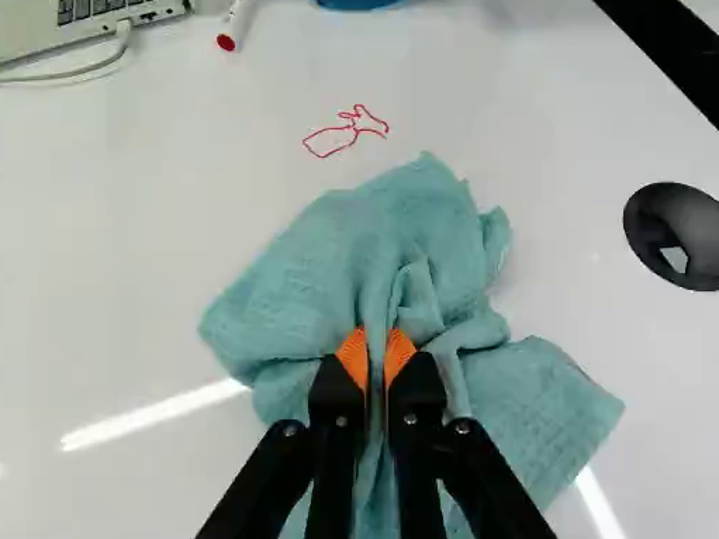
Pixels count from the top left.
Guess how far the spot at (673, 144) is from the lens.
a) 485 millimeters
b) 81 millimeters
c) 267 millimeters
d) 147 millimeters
c
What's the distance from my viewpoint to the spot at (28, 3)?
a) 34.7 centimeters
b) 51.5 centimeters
a
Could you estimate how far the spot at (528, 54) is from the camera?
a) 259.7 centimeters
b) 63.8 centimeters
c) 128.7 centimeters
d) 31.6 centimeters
d
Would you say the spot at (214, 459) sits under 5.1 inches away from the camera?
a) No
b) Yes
a
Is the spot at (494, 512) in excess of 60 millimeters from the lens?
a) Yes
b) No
a
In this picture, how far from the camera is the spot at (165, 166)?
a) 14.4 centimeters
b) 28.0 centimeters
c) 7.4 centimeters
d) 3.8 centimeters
b
